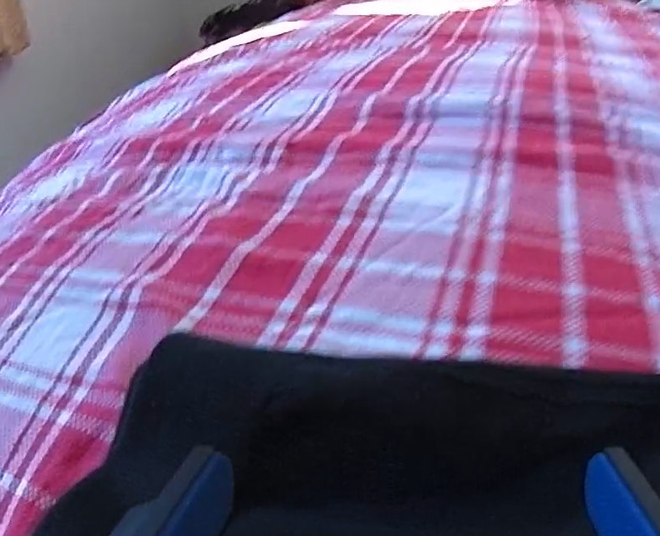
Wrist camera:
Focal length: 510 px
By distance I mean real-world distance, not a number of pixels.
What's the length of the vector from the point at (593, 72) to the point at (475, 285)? 41.1 cm
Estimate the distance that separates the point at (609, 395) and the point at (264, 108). 41.8 cm
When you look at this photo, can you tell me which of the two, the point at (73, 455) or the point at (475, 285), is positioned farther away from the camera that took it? The point at (475, 285)
